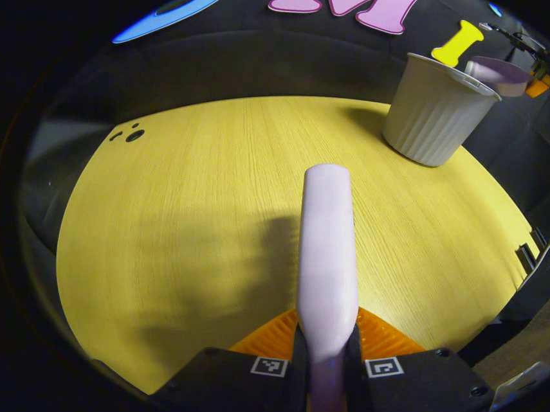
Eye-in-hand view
In the actual world, the yellow tabletop at <183, 223> is how far from the small broom at <327, 249>?
20.1 cm.
From where the camera is, is the yellow tabletop at <183, 223> the more distant one compared to the small broom at <327, 249>?
Yes.
Quick one: depth of the spot at <462, 166>?
36.3 cm.
What's the depth of the spot at <311, 186> in this frame?
15.0 cm.
What is the range offset of the spot at <338, 64> behind the spot at <282, 190>?
13.4 cm.
